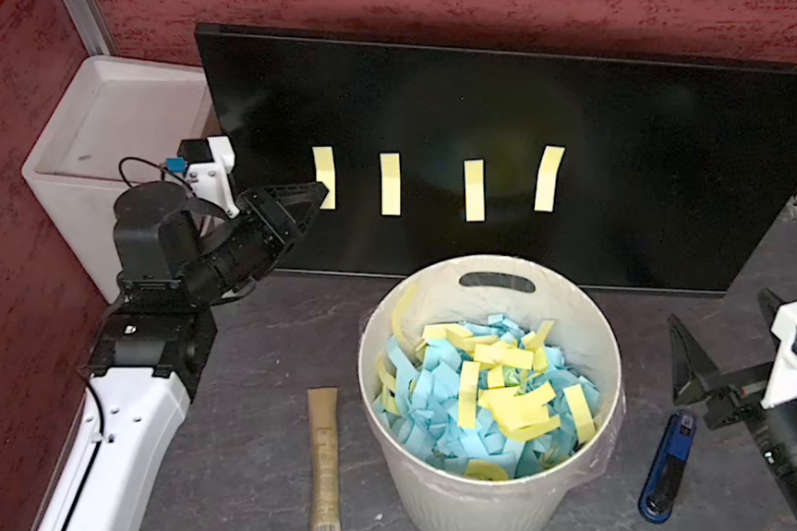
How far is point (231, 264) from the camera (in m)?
0.61
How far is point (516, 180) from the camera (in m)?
0.71
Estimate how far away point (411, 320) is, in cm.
77.2
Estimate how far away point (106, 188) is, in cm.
87.1
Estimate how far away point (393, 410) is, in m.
0.75
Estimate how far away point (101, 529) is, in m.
0.43
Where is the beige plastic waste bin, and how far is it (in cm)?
(464, 514), 68.7 cm
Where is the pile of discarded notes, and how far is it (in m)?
(489, 397), 0.701 m
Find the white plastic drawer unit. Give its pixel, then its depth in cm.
(113, 130), 96.6 cm
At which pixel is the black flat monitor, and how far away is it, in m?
(646, 174), 1.157 m
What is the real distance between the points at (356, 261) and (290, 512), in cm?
40.1
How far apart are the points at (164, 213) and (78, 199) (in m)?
0.44
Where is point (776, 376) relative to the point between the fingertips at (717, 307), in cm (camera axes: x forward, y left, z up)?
-10.1, -0.7, -4.5
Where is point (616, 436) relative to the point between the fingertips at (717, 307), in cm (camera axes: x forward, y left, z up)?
2.0, 8.9, -12.7
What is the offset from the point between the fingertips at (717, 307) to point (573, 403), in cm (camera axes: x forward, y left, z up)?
9.6, 11.8, -11.3
